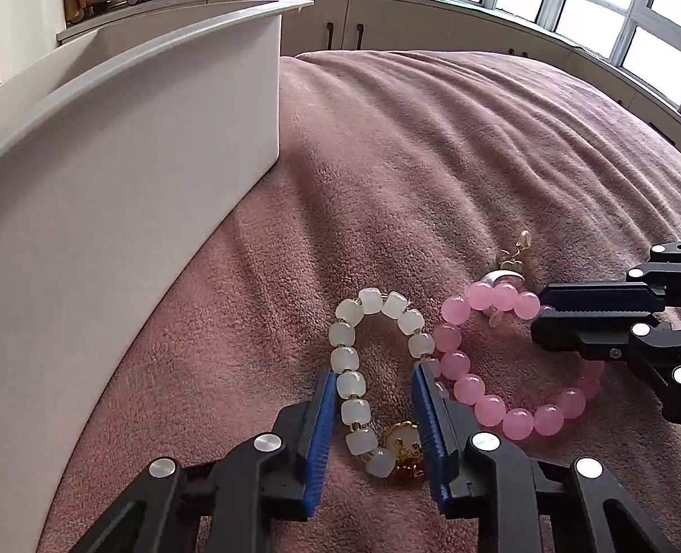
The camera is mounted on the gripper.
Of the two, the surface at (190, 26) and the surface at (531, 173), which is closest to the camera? The nearer one is the surface at (190, 26).
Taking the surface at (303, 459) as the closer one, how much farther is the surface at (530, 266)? That's about 82 mm.
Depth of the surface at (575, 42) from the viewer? About 1387 mm.
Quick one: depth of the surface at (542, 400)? 111 mm.
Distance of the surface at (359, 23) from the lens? Depth: 746 mm.
